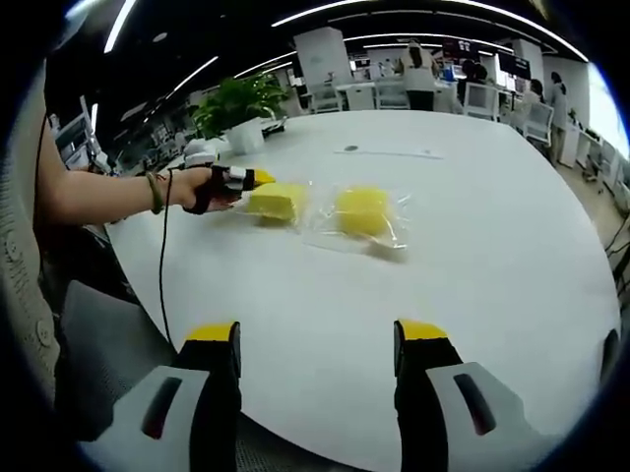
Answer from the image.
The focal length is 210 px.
Q: Sweeping your eyes across this photo in one direction, from which side, right or left, should you start so that the potted plant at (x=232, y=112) is seen before the yellow silicone block at (x=361, y=206)?
A: Left.
Q: From the viewpoint of someone looking back toward the camera, is the yellow silicone block at (x=361, y=206) right of the potted plant?
A: No.
Q: Rebuilding this photo as paper cutout layers, should the yellow silicone block at (x=361, y=206) be placed in front of the potted plant?
A: Yes.
Q: Is the sign of range_to(the yellow silicone block at (x=361, y=206)) minus range_to(the potted plant) negative or positive?
A: Negative.
